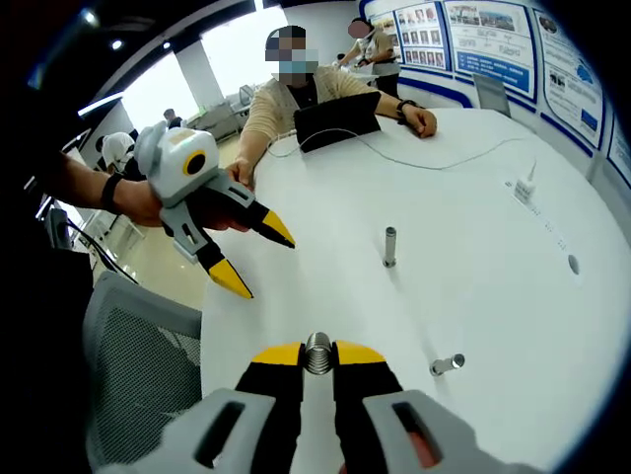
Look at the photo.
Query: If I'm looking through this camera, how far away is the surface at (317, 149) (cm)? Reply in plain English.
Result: Approximately 49.0 cm.
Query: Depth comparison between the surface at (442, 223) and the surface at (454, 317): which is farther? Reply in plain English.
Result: That's the surface at (442, 223).
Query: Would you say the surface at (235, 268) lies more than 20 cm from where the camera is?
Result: yes
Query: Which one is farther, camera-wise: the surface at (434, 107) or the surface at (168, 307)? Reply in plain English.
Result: The surface at (434, 107).
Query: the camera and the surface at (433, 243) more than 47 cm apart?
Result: no
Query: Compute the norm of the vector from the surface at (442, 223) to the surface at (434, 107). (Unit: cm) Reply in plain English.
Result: My estimate is 301.2 cm.
